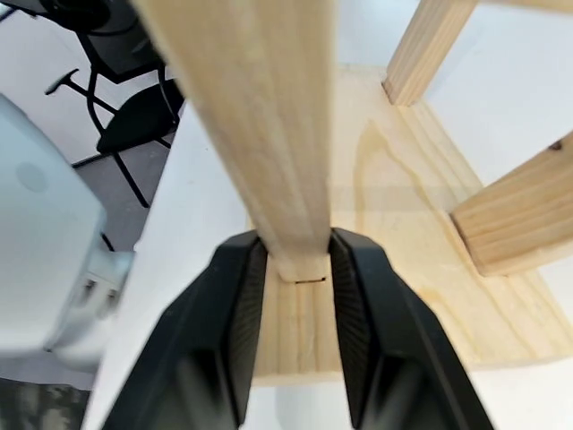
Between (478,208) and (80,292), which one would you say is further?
(80,292)

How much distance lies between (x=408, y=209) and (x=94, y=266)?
0.799 ft

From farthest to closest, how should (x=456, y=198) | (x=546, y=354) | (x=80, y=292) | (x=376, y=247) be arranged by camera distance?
(x=80, y=292) → (x=456, y=198) → (x=546, y=354) → (x=376, y=247)

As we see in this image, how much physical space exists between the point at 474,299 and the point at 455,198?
62 mm

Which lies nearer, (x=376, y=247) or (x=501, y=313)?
(x=376, y=247)

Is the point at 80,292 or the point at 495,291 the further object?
the point at 80,292

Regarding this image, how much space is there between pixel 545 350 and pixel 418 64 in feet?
0.68

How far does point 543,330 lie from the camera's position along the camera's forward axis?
0.411 ft

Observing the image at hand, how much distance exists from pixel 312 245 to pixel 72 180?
0.22 metres

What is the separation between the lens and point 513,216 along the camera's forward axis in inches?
5.01

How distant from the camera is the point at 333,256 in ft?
0.29

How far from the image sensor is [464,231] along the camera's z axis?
0.15 m

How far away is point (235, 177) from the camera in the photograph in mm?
63

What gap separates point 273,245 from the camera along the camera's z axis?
9.0cm

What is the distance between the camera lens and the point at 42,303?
0.18 metres

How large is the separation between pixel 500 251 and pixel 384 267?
0.317 feet

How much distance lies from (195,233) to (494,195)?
8.83 inches

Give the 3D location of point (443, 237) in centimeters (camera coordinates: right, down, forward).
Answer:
(8.2, 0.6, 14.7)

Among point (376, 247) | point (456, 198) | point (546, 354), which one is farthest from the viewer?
point (456, 198)

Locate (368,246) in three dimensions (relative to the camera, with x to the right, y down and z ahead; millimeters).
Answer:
(21, 5, 75)

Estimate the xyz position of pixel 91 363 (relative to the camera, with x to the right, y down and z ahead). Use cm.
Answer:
(-17.2, 11.7, 23.3)

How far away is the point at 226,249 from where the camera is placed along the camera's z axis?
0.245ft

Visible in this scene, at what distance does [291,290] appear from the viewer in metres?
0.12
